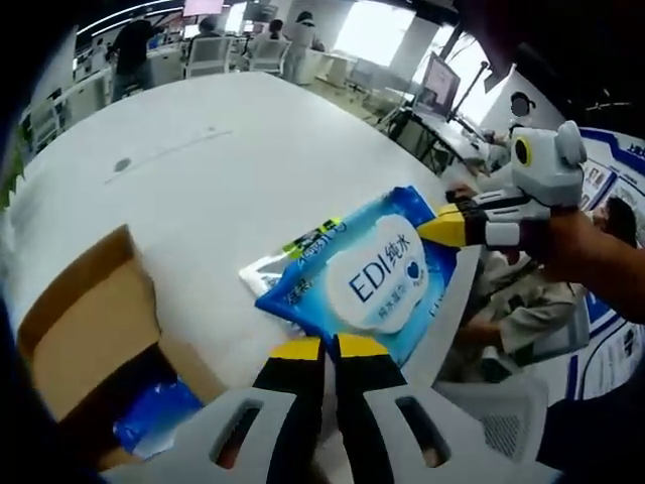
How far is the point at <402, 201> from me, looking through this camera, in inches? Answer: 7.3 in.
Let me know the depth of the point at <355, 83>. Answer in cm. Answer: 336.3 cm.
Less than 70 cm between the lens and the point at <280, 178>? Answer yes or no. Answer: Yes.
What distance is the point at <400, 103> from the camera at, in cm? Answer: 181.8 cm.
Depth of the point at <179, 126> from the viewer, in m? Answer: 0.343 m.
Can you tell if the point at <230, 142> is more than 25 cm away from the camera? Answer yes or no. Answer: Yes.
